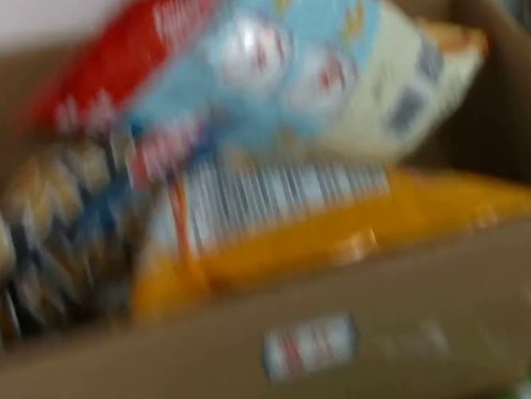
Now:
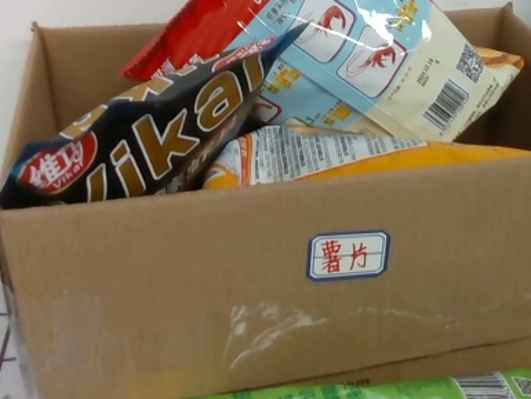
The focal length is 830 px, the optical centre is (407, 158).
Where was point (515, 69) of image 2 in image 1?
[479, 55]
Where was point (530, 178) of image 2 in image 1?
[509, 248]
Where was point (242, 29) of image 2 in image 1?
[157, 67]
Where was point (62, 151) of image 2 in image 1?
out of view
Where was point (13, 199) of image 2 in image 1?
out of view
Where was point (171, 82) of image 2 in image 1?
[78, 195]
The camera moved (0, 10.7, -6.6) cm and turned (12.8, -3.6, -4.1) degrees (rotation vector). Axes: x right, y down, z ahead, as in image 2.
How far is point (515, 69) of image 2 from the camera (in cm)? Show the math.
Same point in image 1: (479, 55)
Lens distortion: small
With the camera's turn undone = (479, 55) rotated by (-12.8, 3.6, 4.1) degrees = (532, 248)
Parallax in y = 248 - 69 = 179 px
Pixels from centre = 248 - 158 = 90 px
Depth = (focal length * move down - pixels from centre * move ahead) / parallax = (830 * 10.7 - 90 * (-6.6)) / 179 = (8881 - (-594)) / 179 = 9475 / 179 = 52.9 cm
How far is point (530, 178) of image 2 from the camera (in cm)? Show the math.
Same point in image 1: (509, 248)
Lens distortion: small
With the camera's turn undone = (509, 248) rotated by (-12.8, 3.6, 4.1) degrees = (555, 455)
Parallax in y = 455 - 178 = 277 px
Pixels from centre = 455 - 158 = 297 px
Depth = (focal length * move down - pixels from centre * move ahead) / parallax = (830 * 10.7 - 297 * (-6.6)) / 277 = (8881 - (-1960.2)) / 277 = 10841.2 / 277 = 39.1 cm
